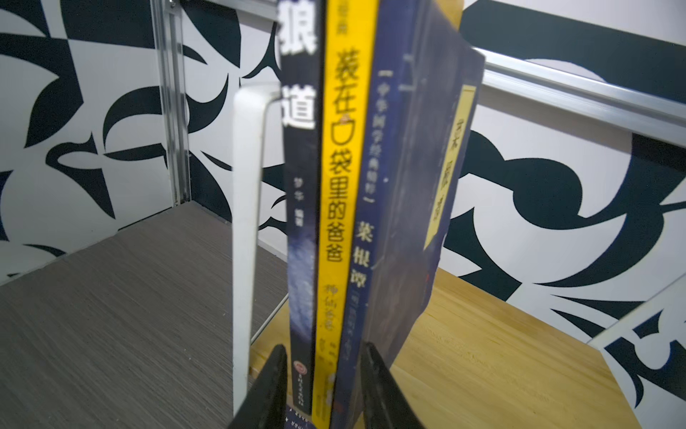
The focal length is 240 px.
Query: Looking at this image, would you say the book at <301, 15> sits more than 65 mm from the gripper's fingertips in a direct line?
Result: yep
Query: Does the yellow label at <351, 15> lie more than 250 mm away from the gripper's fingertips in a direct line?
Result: nope
